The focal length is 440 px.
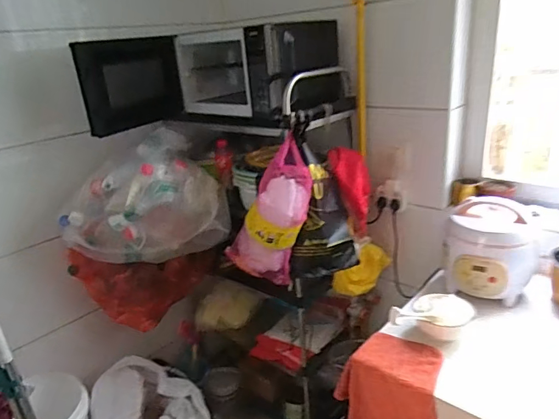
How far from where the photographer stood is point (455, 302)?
0.960 metres

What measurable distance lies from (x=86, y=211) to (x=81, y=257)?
0.183m

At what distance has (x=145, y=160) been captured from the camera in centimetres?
118.2

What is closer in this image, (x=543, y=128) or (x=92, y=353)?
(x=543, y=128)

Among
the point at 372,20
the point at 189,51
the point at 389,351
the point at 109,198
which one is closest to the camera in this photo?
the point at 389,351

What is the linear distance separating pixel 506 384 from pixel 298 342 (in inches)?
27.70

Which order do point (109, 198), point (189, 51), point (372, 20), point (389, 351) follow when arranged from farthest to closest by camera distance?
point (189, 51)
point (372, 20)
point (109, 198)
point (389, 351)

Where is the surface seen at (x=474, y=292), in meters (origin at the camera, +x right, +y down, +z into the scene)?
(0.472, 0.202, 1.059)

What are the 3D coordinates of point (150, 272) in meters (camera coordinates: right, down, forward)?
(-0.399, 0.196, 1.354)

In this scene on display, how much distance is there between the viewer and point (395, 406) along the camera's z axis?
87.3cm

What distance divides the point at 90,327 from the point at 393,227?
3.517 ft

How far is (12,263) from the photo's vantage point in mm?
1338

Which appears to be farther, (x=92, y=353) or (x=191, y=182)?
(x=92, y=353)

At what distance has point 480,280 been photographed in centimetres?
103.6

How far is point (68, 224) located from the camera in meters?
1.184

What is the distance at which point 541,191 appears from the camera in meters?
1.242

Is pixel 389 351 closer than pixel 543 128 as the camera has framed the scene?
Yes

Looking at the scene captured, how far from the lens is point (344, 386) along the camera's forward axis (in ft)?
3.100

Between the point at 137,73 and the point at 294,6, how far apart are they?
21.20 inches

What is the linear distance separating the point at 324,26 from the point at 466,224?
69.8cm

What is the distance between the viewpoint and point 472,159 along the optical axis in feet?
4.443

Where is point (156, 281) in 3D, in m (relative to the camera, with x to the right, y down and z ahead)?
(-0.388, 0.226, 1.374)

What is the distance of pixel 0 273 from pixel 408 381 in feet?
3.936
